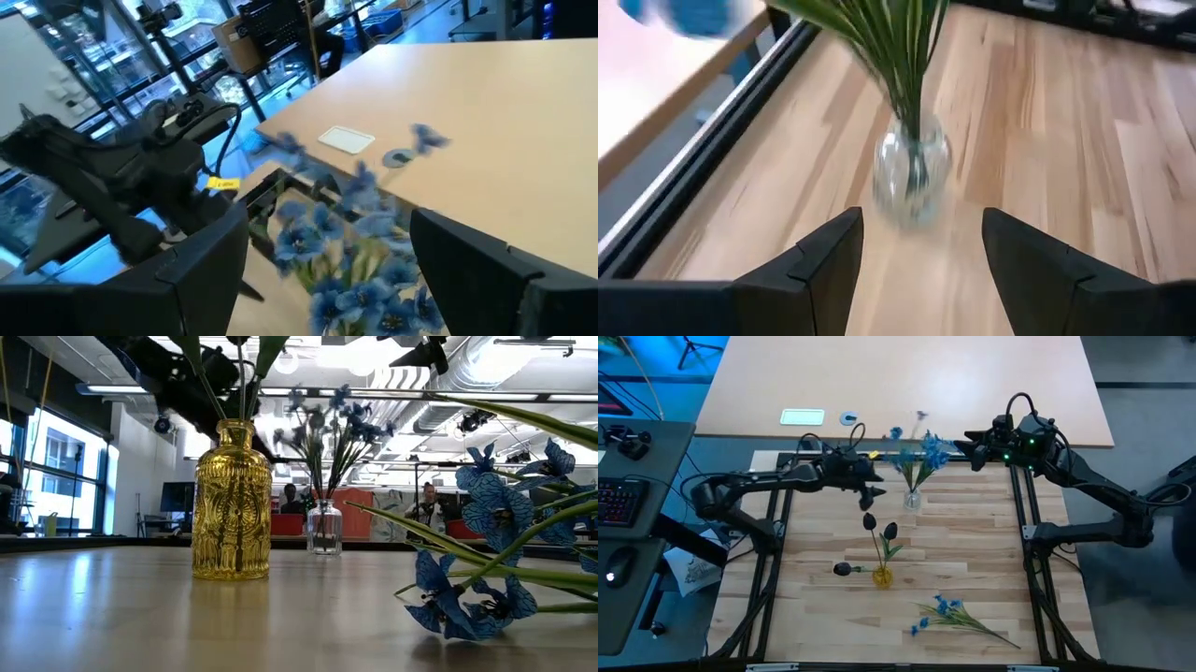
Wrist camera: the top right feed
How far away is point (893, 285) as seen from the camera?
245 mm

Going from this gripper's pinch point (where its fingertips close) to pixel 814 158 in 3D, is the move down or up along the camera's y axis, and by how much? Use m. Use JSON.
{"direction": "up", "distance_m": 0.031}

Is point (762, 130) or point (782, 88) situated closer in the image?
point (762, 130)

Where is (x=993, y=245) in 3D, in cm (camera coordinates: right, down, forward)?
(3.0, 2.4, 9.6)

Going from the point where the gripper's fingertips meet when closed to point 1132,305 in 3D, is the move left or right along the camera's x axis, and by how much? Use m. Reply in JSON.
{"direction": "right", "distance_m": 0.027}

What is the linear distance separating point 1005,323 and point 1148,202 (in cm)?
20.9

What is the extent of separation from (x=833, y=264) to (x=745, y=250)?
0.714ft

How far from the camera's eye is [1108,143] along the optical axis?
0.354m

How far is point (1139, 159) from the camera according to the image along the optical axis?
34.3 cm

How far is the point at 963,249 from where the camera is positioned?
266 millimetres

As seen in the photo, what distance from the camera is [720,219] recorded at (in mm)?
263

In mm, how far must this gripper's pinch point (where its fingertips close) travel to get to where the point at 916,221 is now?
169

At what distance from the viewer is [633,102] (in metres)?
0.335

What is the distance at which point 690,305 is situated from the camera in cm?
3.4

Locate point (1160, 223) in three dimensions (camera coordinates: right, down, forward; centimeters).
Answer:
(26.0, 5.3, 29.7)

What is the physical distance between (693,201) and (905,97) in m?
0.228

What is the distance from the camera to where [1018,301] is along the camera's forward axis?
8.1 cm

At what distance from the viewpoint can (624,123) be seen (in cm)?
31.7

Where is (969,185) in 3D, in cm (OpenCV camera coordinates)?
(7.2, 1.5, 30.5)

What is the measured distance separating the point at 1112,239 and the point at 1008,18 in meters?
0.380

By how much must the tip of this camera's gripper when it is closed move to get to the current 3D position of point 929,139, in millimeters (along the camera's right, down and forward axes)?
(11, -41, 105)

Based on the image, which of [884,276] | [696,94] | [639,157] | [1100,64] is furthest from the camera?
[1100,64]

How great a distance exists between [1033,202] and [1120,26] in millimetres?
380

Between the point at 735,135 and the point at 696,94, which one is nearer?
the point at 735,135

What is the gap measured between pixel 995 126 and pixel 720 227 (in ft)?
0.989

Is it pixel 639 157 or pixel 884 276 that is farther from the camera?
pixel 639 157

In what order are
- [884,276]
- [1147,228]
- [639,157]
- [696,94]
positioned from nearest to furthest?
[884,276]
[1147,228]
[639,157]
[696,94]
